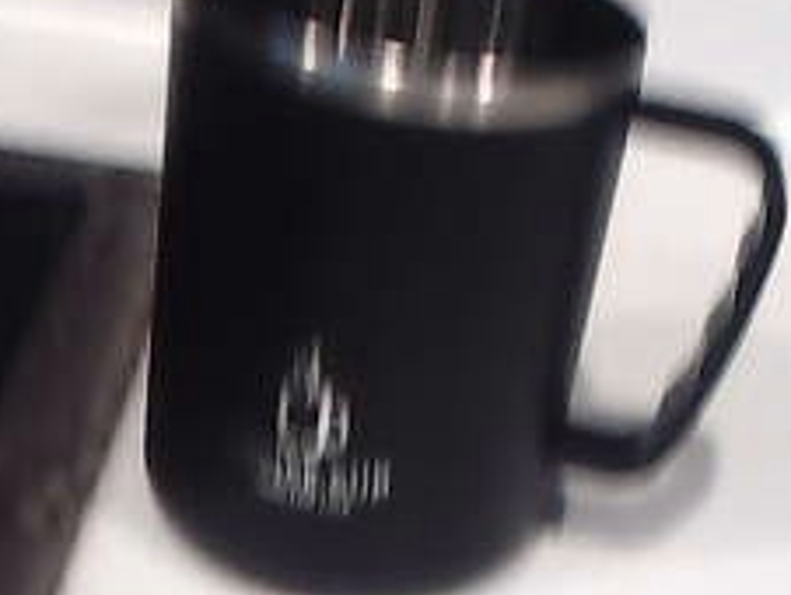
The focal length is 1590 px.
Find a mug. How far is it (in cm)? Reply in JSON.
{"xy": [407, 110], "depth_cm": 24.8}
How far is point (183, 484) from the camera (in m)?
0.30
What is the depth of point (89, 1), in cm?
53.4
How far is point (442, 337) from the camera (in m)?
0.27
